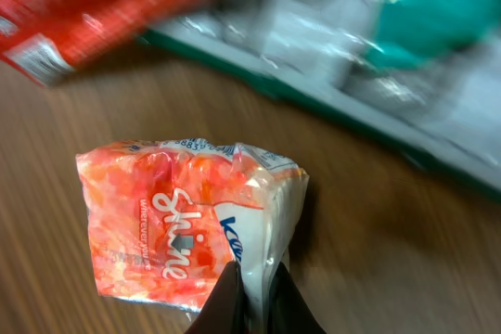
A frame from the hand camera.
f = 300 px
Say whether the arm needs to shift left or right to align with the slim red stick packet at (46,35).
left
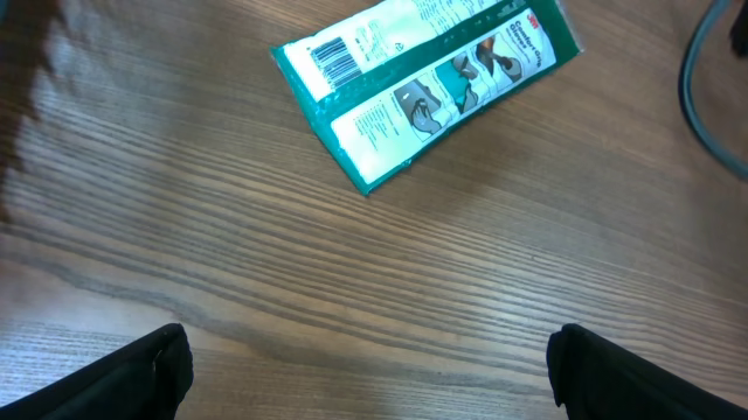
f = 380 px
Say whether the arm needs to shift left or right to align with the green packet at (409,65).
right
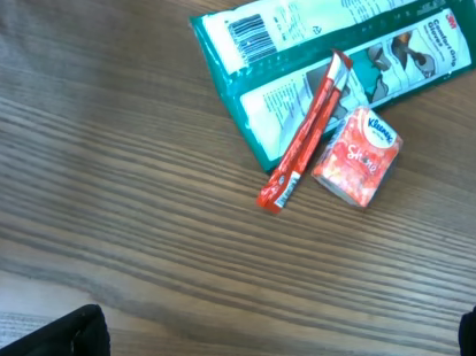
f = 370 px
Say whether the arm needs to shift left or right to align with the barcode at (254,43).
left
